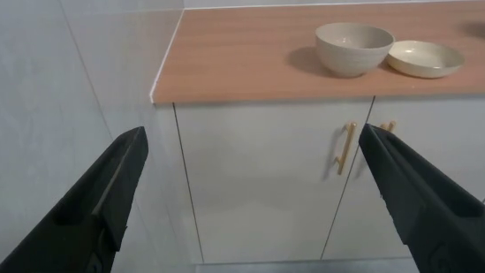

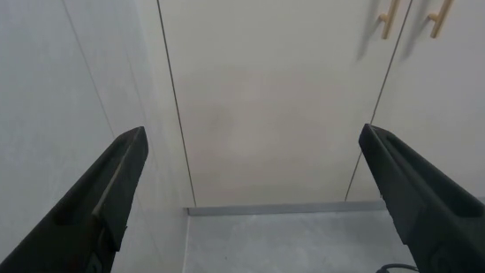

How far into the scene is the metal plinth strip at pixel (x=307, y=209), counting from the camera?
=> around 34.4 inches
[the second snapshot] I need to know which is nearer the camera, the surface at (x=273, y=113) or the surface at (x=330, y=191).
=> the surface at (x=273, y=113)
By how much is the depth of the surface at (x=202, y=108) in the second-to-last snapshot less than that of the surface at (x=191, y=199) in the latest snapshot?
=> 9.8 inches
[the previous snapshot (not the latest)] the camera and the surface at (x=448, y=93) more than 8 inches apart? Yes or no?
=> yes
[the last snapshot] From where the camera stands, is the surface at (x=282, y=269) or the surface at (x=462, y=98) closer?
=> the surface at (x=462, y=98)
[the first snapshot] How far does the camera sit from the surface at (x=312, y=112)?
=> around 20.0 inches
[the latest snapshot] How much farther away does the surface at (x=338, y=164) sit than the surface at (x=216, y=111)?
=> around 4.2 inches
